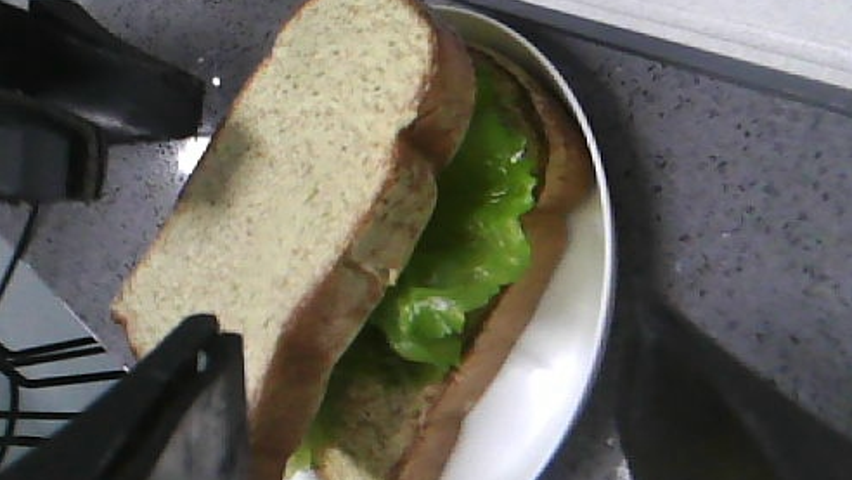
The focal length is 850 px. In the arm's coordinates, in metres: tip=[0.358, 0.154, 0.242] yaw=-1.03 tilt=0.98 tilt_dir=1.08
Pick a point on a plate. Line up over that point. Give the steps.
Plate: at (515, 427)
Where the gripper would land: (756, 440)
Error right in the picture ≈ -0.064 m
Error up in the picture ≈ 0.007 m
Picture right, in the arm's axes = (cos(yaw), sin(yaw)) = (cos(-1.03), sin(-1.03)) = (0.515, -0.857)
Picture up, in the arm's axes = (-sin(yaw), cos(yaw)) = (0.857, 0.515)
Move = error right × picture right + error up × picture up = -0.064 × (0.515, -0.857) + 0.007 × (0.857, 0.515) = (-0.027, 0.058) m
Target = tip + move = (0.358, 0.154) + (-0.027, 0.058) = (0.331, 0.212) m
Length of the move = √((-0.027)² + 0.058²) = 0.064 m
Lined up to begin with (within 0.02 m)? 0.064 ≥ 0.02, so no
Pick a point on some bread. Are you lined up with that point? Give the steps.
Bread: at (303, 208)
Where the gripper would land: (756, 440)
Error right in the picture ≈ -0.087 m
Error up in the picture ≈ 0.061 m
Picture right, in the arm's axes = (cos(yaw), sin(yaw)) = (cos(-1.03), sin(-1.03)) = (0.515, -0.857)
Picture up, in the arm's axes = (-sin(yaw), cos(yaw)) = (0.857, 0.515)
Move = error right × picture right + error up × picture up = -0.087 × (0.515, -0.857) + 0.061 × (0.857, 0.515) = (0.007, 0.106) m
Target = tip + move = (0.358, 0.154) + (0.007, 0.106) = (0.365, 0.260) m
Length of the move = √(0.007² + 0.106²) = 0.106 m
Lined up (within 0.02 m)? 0.106 ≥ 0.02, so no
